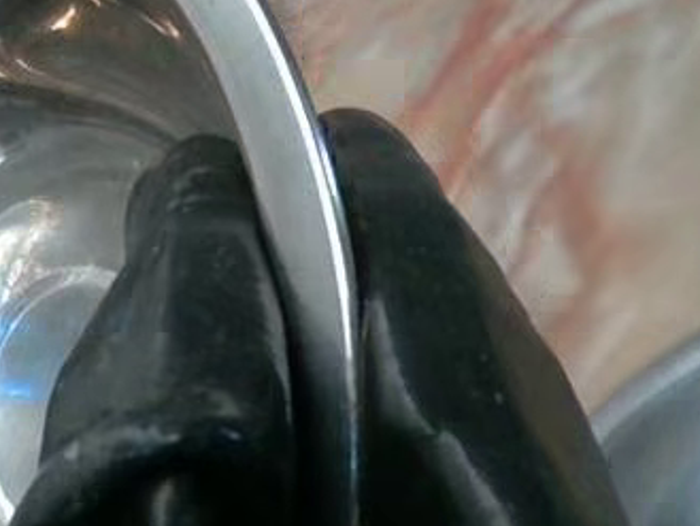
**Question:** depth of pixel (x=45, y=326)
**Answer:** 12.9 cm

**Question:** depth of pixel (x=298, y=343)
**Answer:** 6.2 cm

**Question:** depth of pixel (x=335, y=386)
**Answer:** 6.0 cm

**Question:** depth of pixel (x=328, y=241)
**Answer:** 6.2 cm

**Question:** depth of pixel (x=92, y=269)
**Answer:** 12.7 cm

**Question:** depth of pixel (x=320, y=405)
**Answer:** 6.1 cm

